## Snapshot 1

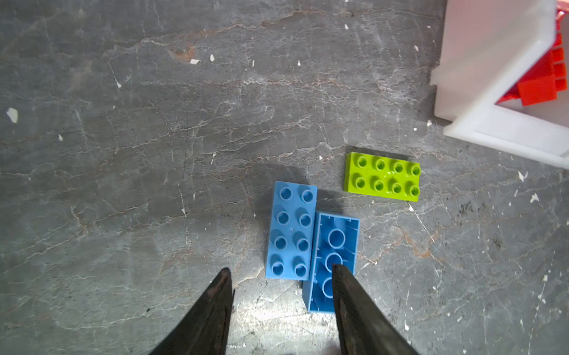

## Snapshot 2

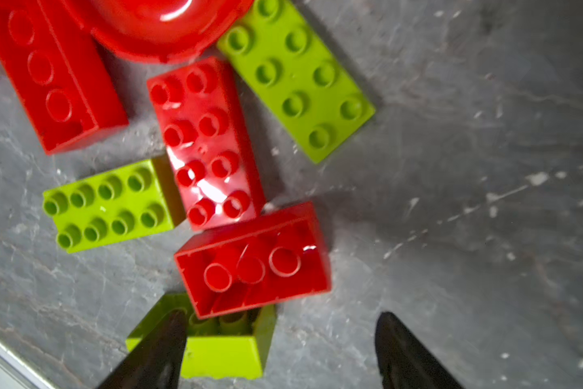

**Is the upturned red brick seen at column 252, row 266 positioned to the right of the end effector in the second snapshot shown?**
no

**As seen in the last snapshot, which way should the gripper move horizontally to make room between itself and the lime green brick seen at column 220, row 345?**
right

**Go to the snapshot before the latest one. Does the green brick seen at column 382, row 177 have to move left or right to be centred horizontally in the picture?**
left

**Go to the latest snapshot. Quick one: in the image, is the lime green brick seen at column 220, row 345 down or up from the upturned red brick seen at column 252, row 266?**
down

